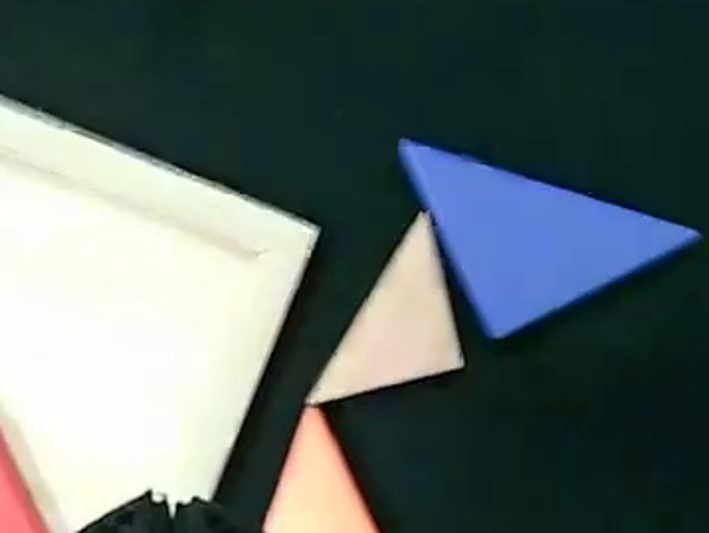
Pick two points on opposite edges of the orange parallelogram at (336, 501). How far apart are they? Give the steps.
Physical size ≈ 2.4 cm
Edges: (279, 481), (374, 515)
Size in the image = sqrt((374 - 279)^2 + (515 - 481)^2) = 101 px
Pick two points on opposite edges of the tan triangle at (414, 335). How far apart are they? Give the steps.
Physical size ≈ 2.7 cm
Edges: (362, 304), (462, 364)
Size in the image = sqrt((462 - 362)^2 + (364 - 304)^2) = 117 px
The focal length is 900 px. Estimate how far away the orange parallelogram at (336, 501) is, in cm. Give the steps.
Depth = focal length * physical size / size in the image = 900 * 2.4 / 101 = 21.4 cm
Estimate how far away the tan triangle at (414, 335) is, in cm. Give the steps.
Depth = focal length * physical size / size in the image = 900 * 2.7 / 117 = 20.8 cm
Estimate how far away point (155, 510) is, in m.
0.127
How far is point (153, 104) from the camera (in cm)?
19.8
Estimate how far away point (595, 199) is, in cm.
19.9
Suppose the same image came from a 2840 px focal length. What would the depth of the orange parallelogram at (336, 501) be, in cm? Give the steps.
Depth = focal length * physical size / size in the image = 2840 * 2.4 / 101 = 67.5 cm
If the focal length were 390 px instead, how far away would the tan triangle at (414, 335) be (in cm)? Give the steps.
Depth = focal length * physical size / size in the image = 390 * 2.7 / 117 = 9.0 cm
